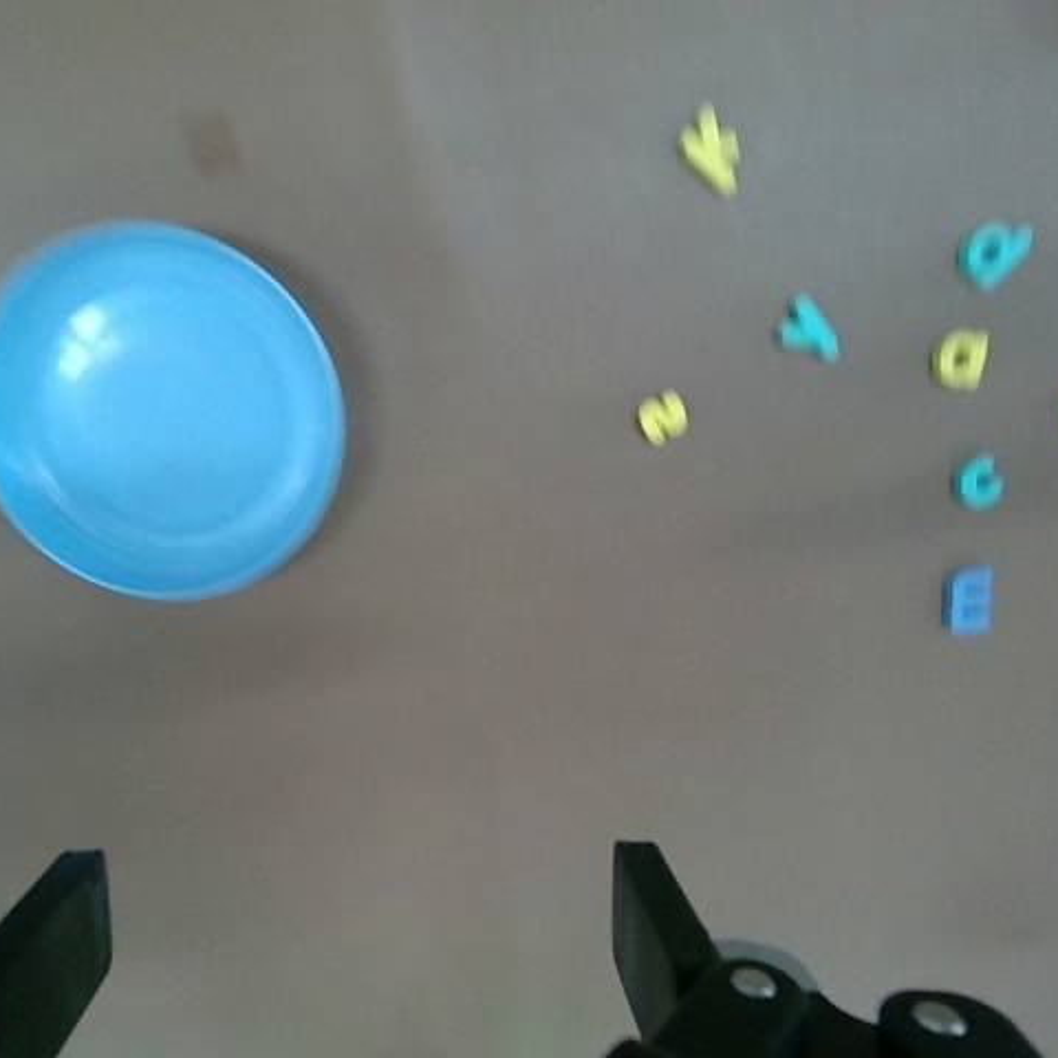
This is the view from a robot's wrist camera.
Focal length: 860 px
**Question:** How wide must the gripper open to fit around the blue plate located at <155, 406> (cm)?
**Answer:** 20.3

